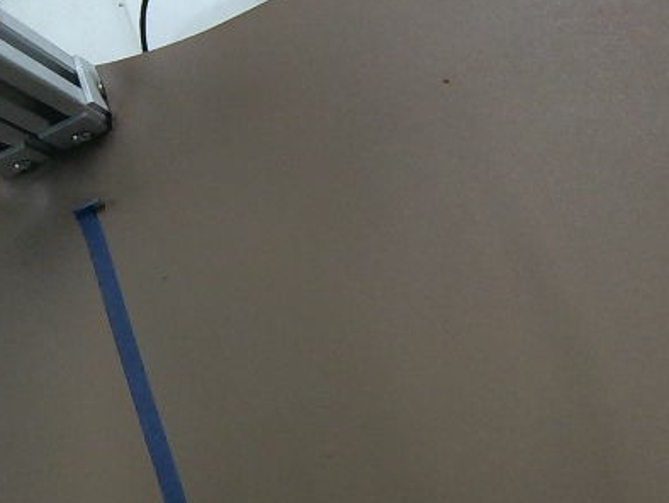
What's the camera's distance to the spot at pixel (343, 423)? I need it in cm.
34.7cm
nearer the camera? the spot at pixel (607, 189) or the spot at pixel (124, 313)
The spot at pixel (607, 189)
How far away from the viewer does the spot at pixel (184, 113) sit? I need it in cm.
39.3cm
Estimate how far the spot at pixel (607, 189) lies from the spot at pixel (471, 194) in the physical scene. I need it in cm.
5.9cm
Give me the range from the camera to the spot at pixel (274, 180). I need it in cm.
37.5cm
